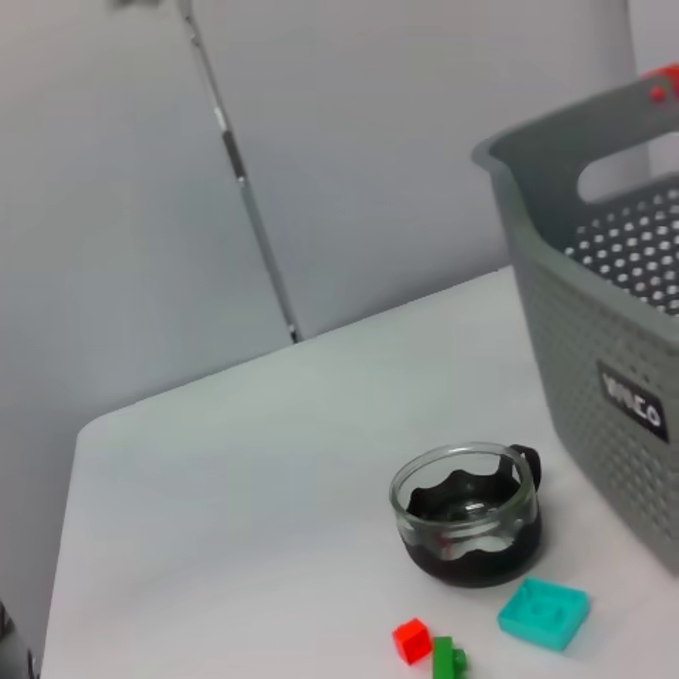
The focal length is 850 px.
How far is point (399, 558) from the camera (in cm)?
49.9
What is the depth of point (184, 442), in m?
0.719
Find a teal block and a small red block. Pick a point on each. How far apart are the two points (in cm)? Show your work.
Teal block: at (545, 614), depth ~ 41.5 cm
Small red block: at (413, 637), depth ~ 42.3 cm
Offset across the image ~ 6.3 cm
Depth offset = 42.3 - 41.5 = 0.8 cm
Total distance = sqrt(offset across the image**2 + depth offset**2) = sqrt(6.3**2 + 0.8**2) = 6.4 cm
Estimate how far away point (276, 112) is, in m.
0.731
